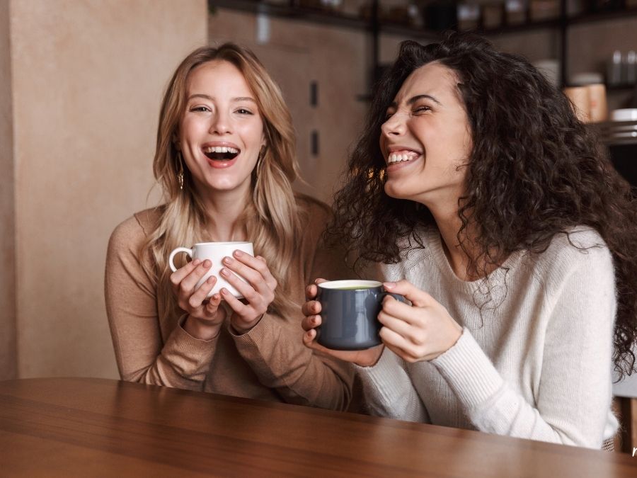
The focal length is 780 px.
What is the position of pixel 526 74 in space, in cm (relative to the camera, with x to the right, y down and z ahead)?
(37, -29, 138)

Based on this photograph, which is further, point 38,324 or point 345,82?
point 345,82

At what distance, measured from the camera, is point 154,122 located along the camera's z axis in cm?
283

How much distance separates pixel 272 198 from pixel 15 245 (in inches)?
42.2

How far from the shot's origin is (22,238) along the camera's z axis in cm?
243

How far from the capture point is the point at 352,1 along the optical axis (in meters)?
5.60

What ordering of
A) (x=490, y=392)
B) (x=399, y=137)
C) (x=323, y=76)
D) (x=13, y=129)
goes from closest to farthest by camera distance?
(x=490, y=392), (x=399, y=137), (x=13, y=129), (x=323, y=76)

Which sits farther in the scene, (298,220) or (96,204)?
(96,204)

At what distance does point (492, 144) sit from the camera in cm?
134

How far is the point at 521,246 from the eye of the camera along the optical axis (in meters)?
1.30

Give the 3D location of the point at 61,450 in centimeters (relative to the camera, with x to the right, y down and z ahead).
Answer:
(-28, 23, 86)

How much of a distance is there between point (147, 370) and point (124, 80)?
144cm

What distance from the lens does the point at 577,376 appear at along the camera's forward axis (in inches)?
45.4

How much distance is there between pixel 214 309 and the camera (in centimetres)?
132

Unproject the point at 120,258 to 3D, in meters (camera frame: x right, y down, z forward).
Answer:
(-0.41, 0.04, 1.66)

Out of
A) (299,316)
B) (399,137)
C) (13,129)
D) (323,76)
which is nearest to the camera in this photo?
(399,137)

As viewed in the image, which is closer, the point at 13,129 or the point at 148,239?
the point at 148,239

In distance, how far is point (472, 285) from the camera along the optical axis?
53.1 inches

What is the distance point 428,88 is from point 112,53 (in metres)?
1.61

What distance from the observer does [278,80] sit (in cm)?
509

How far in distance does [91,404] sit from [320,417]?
1.07 ft

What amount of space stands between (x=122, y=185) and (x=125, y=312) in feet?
3.80

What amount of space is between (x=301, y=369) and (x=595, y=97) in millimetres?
1031
